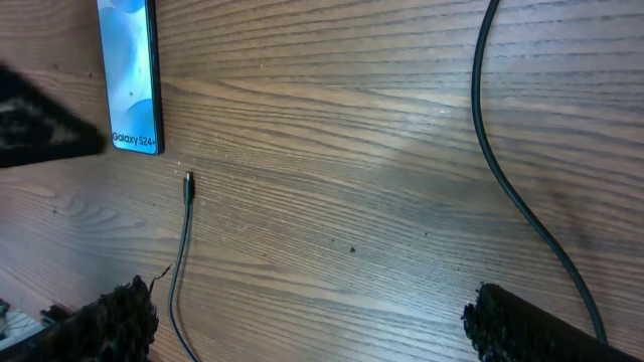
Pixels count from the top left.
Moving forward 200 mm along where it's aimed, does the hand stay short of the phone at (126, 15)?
Yes
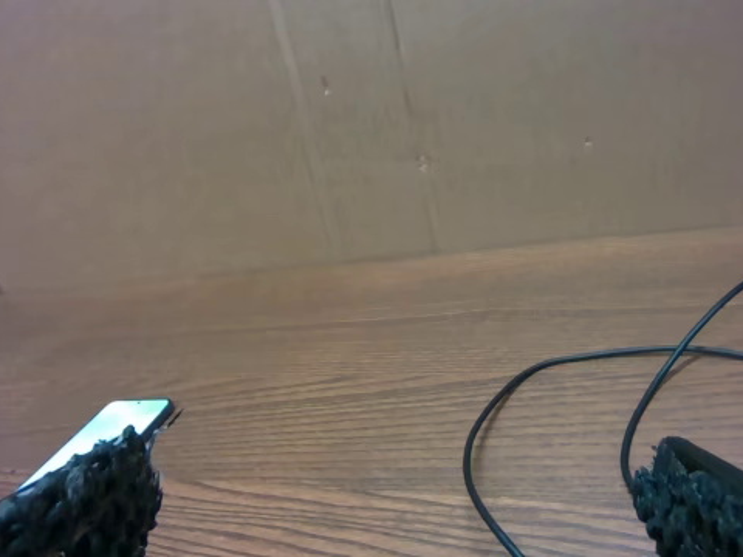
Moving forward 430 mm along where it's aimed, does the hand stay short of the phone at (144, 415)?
No
